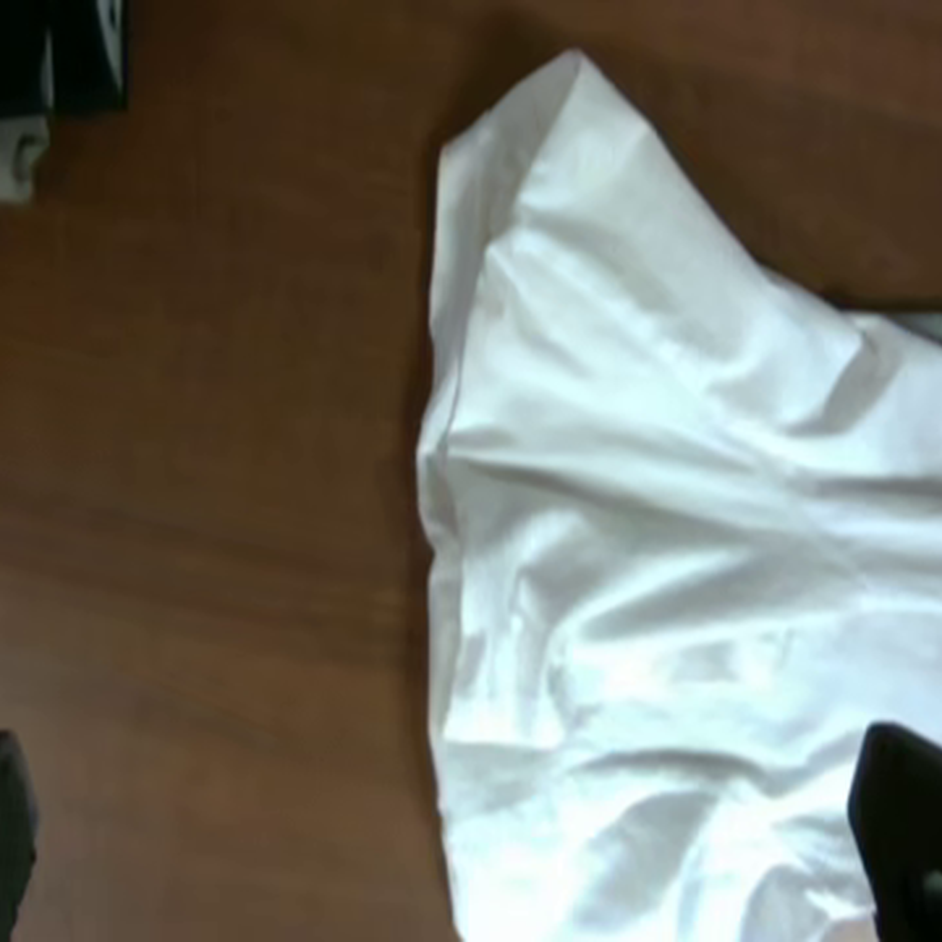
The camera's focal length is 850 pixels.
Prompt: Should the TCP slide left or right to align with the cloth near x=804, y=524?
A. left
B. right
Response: B. right

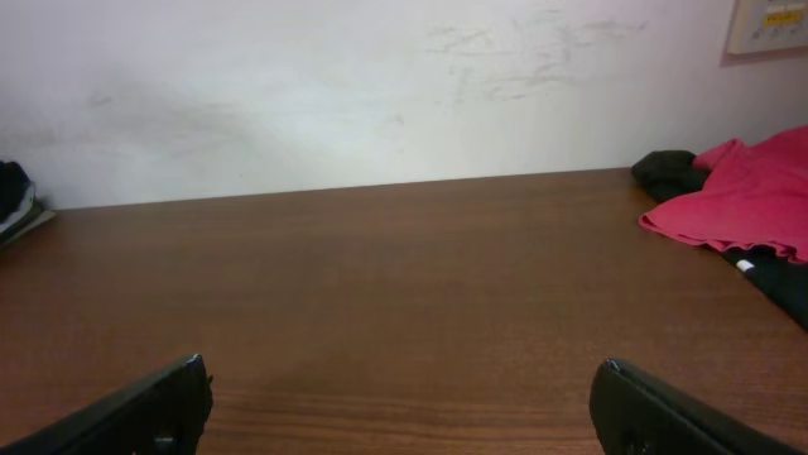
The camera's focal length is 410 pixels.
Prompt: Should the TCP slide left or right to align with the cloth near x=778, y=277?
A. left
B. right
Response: B. right

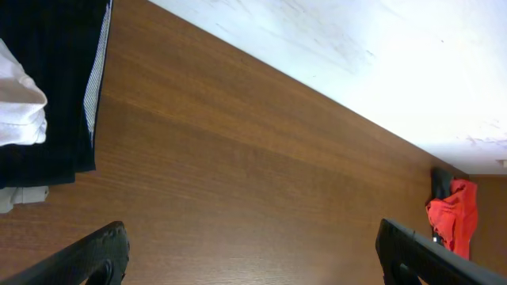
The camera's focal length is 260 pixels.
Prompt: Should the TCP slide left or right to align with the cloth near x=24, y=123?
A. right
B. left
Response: B. left

